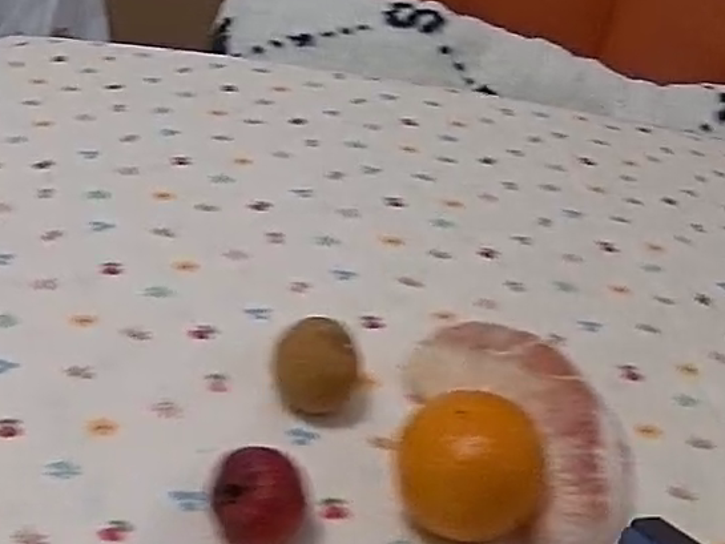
Question: Which object would measure longer with a ruler, the orange at x=466, y=450 or the small red fruit at x=258, y=498?
Answer: the orange

Question: Is the orange at x=466, y=450 to the right of the small red fruit at x=258, y=498 or to the left of it, in the image?
Answer: right

Question: Moving the orange at x=466, y=450 horizontally to reach the peeled pomelo segment: right or left?
Answer: right

